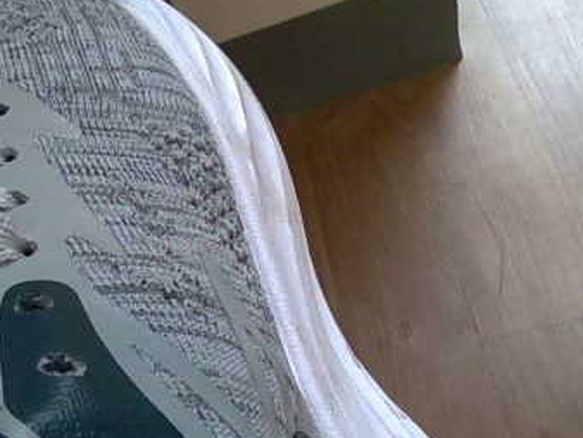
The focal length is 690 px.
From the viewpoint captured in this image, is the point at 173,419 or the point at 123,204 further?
the point at 123,204

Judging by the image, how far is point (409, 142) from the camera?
74.2 centimetres

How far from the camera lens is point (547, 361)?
586 millimetres

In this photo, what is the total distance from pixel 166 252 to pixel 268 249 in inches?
1.27

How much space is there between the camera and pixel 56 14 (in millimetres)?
144

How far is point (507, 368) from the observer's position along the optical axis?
1.936ft

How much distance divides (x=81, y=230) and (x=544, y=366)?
0.557 metres

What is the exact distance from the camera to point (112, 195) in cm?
10.8

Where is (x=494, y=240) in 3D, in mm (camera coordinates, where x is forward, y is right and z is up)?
(657, 185, -21)

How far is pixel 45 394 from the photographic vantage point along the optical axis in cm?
6.9

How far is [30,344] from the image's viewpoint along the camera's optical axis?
7.5 cm

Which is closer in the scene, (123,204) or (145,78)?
(123,204)

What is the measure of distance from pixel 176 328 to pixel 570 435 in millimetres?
543

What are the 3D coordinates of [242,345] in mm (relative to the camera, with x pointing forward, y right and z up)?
(92, -7, -17)

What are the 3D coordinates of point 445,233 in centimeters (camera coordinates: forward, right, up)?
(67.3, 14.5, -1.5)

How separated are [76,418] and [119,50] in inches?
3.63

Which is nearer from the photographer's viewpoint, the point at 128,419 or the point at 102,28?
the point at 128,419

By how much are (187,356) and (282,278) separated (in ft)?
0.169

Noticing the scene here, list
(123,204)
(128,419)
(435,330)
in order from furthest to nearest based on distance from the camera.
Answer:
(435,330), (123,204), (128,419)

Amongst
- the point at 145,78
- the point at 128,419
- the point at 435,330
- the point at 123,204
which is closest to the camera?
the point at 128,419

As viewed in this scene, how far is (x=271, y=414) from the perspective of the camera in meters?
0.085

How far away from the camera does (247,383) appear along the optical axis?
0.085 m

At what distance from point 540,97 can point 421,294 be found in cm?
24.6
